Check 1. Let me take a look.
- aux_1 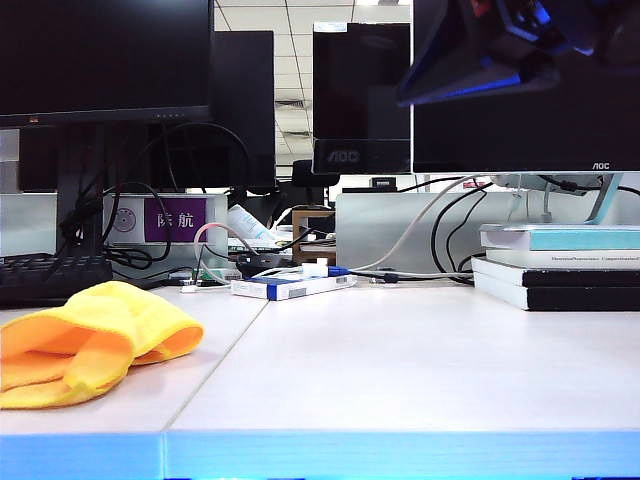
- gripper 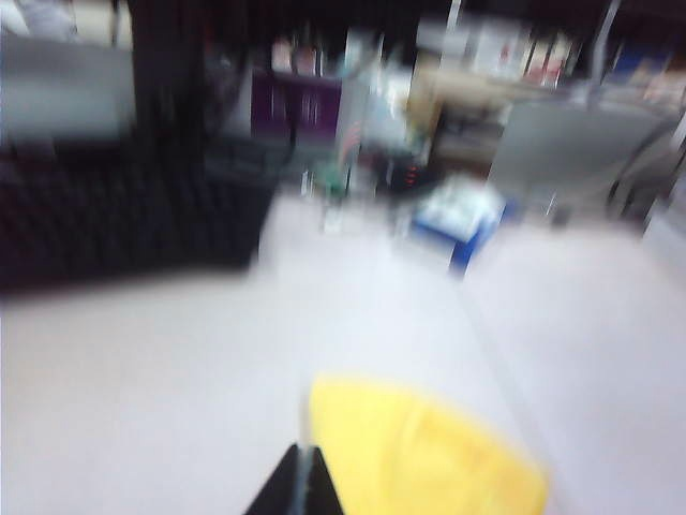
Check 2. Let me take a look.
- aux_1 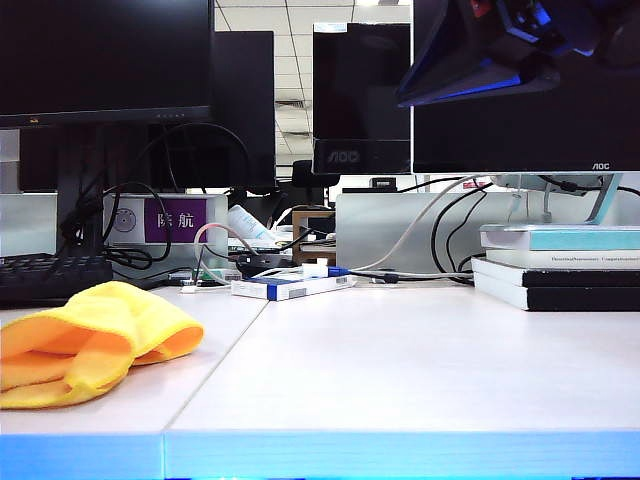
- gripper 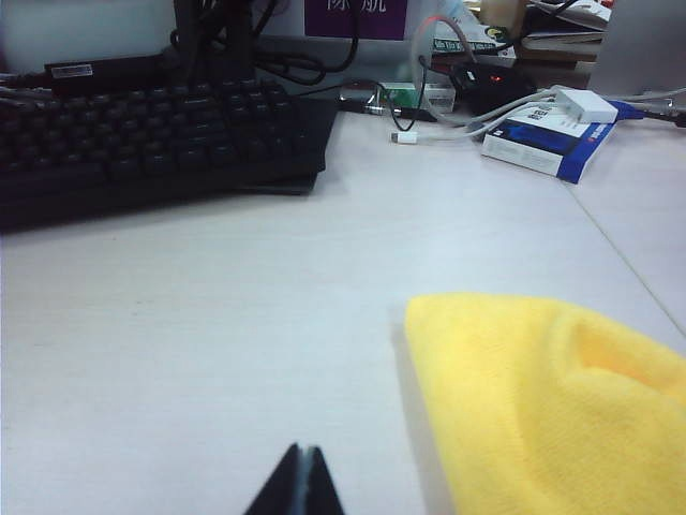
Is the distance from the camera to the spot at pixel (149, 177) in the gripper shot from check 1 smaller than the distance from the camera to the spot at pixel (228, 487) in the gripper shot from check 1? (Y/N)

N.

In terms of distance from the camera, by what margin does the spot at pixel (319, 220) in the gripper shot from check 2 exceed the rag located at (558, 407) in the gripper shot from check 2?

0.182 m.

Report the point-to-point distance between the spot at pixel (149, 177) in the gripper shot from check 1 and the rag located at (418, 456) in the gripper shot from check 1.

0.398 m.

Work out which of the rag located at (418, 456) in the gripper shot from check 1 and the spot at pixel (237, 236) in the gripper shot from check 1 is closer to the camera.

The rag located at (418, 456) in the gripper shot from check 1.

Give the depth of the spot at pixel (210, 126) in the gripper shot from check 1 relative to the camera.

0.605 m.

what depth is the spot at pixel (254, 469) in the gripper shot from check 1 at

0.324 m.

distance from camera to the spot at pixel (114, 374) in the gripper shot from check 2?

0.257 m.

